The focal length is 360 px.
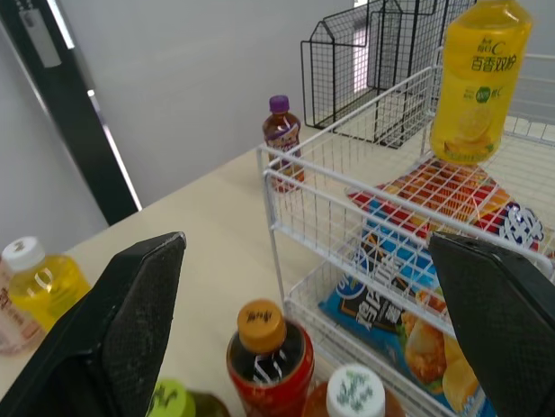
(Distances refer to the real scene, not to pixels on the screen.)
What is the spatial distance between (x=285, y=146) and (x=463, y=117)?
0.30 m

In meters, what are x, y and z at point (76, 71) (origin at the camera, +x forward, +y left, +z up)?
(0.658, 0.373, 0.255)

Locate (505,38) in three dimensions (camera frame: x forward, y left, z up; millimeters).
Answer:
(245, -159, 118)

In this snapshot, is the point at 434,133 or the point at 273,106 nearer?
the point at 434,133

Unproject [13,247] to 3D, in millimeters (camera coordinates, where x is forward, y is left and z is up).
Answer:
(327, 244, -36)

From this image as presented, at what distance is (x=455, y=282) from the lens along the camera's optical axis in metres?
0.09

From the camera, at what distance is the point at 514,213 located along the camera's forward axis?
302 millimetres

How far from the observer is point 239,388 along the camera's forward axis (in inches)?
9.30

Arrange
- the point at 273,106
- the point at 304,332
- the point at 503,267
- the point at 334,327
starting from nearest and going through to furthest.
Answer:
the point at 503,267
the point at 304,332
the point at 334,327
the point at 273,106

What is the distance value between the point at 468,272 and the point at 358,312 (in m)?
0.27

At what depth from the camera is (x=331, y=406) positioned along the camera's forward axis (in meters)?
0.18

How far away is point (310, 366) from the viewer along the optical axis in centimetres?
24.4

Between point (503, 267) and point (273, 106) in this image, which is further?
point (273, 106)

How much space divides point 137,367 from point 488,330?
7.2 cm

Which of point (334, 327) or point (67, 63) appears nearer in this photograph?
point (334, 327)

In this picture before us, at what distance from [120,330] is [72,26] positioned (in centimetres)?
75.1

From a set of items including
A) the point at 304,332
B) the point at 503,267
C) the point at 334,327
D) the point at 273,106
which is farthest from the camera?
the point at 273,106

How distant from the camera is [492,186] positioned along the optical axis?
32.2 centimetres

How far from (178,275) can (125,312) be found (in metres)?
0.03

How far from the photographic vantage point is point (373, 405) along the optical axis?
6.96 inches

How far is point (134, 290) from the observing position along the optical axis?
0.07 m

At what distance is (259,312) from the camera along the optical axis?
230 millimetres

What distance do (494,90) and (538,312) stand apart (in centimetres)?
26.1
